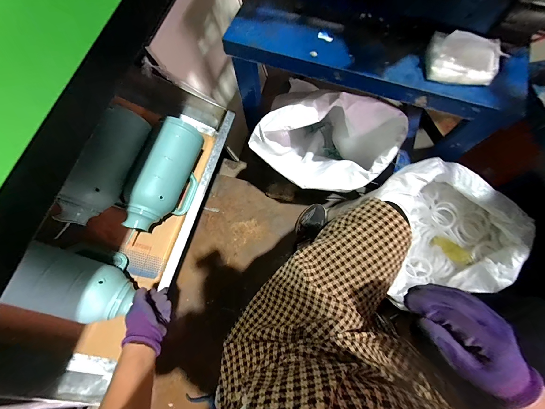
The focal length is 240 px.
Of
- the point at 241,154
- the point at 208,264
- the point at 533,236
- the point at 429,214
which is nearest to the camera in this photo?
the point at 533,236

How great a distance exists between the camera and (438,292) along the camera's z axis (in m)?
0.301

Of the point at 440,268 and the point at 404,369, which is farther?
the point at 440,268

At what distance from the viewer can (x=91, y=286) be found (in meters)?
0.610

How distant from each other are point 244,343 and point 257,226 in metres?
0.561

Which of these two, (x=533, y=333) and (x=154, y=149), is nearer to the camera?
(x=533, y=333)

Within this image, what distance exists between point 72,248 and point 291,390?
2.393 feet

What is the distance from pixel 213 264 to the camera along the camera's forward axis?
936 mm

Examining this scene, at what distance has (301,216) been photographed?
0.956m

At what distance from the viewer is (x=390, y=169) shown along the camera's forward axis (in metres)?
0.916

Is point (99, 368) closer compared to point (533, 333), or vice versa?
point (533, 333)

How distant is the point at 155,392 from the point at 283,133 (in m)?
0.969

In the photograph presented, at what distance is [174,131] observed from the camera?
753 millimetres

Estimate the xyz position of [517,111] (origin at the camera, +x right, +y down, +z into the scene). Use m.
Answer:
(0.489, -0.184, 0.477)

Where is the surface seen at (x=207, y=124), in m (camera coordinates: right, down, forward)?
(-0.255, -0.314, 0.942)

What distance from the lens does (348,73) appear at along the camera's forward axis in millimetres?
515

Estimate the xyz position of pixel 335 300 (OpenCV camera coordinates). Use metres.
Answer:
(0.109, 0.165, 0.411)

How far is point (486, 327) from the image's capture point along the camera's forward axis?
26.5 centimetres

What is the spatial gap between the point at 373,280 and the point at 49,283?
75.8cm

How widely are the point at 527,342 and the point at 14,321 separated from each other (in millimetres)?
1091

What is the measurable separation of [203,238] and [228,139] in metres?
0.498

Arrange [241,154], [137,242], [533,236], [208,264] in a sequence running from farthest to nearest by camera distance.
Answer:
[241,154]
[208,264]
[137,242]
[533,236]

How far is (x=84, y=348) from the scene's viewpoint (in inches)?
27.34
